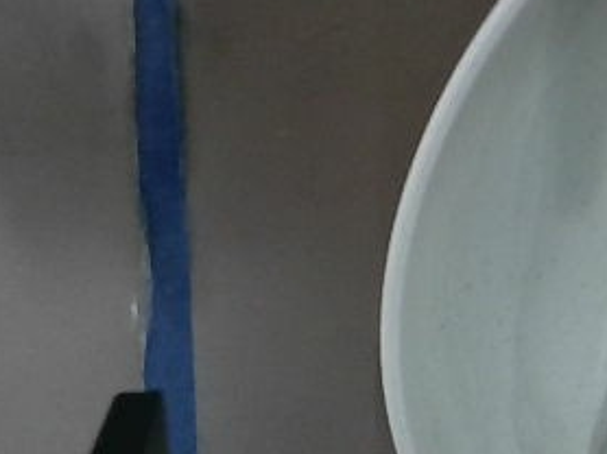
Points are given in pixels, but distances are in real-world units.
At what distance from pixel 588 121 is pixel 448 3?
3.7cm

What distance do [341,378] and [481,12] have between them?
0.080 metres

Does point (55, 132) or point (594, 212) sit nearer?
point (55, 132)

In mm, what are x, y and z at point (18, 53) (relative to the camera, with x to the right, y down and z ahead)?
(-49, -30, 175)

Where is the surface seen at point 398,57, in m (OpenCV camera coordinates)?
(0.017, -0.031, 0.183)

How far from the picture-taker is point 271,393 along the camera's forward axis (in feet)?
0.693

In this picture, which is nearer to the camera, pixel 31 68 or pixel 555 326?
pixel 31 68

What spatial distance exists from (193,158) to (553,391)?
9.4 centimetres

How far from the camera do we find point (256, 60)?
7.10 inches

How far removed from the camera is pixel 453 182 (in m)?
0.195

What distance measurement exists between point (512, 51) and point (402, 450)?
0.248ft

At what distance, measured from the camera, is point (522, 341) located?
0.213m

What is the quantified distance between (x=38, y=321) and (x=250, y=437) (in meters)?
0.051

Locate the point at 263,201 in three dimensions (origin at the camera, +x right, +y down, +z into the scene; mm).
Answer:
(-8, -5, 192)

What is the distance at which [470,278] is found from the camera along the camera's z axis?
20.5cm

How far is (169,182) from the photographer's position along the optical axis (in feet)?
0.618

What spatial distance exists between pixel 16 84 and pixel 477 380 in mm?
109

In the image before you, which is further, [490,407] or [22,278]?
[490,407]

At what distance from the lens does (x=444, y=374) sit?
20.6cm

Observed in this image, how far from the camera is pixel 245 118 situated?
0.185m

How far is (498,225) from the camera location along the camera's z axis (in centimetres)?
20.0
